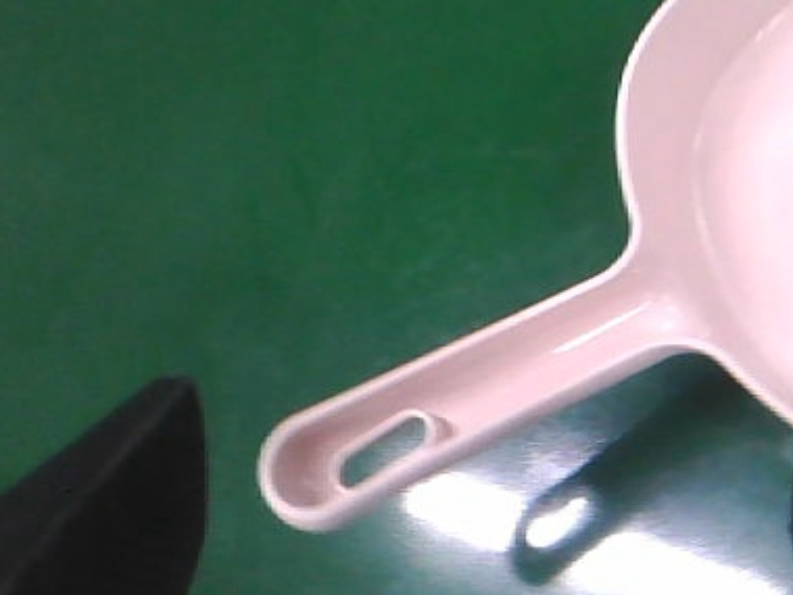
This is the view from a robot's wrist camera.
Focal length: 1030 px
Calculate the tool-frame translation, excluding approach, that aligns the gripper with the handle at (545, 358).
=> right: 1.2 cm, down: 8.1 cm
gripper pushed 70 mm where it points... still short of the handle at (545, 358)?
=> yes
